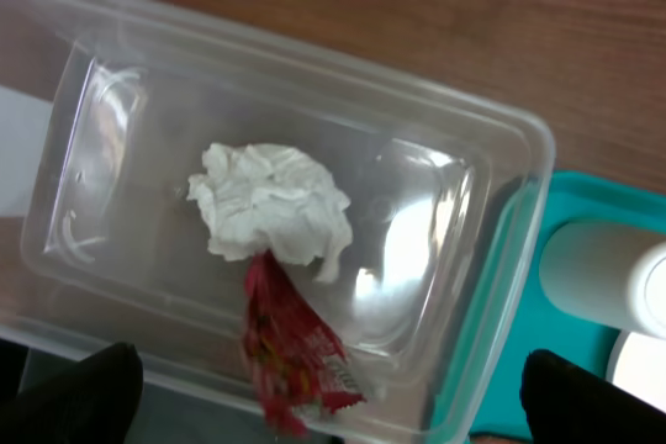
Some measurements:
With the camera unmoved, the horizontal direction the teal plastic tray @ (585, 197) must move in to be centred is left.
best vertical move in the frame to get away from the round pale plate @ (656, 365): up
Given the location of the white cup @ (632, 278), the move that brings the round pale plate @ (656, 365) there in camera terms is 0.08 metres left, 0.08 metres up and 0.08 metres back.
